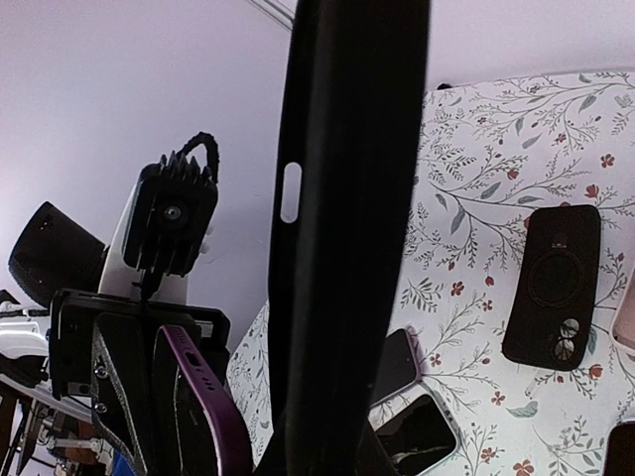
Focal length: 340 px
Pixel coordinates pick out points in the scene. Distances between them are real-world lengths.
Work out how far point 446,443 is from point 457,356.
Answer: 8.6 centimeters
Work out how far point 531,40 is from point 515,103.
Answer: 9.8 centimeters
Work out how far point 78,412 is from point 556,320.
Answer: 92.2 centimeters
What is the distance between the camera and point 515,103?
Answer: 38.8 centimeters
